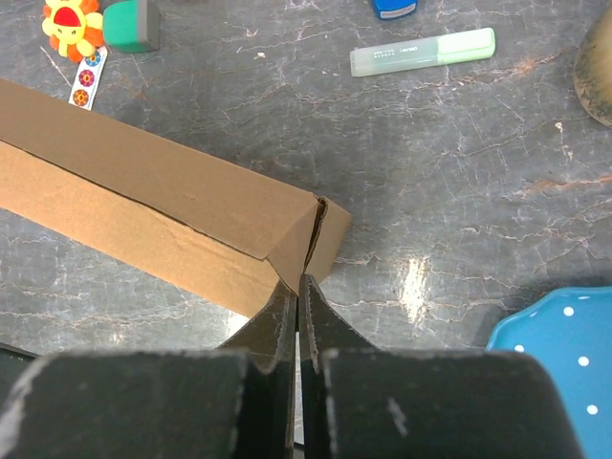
Input: Suppose you trimmed away the right half of the picture. Would most of the flower toy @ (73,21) remain?
Output: yes
Input: If the hand sits mid-frame, which side of it, right or left, has less room to spare because of the flower toy?
Output: left
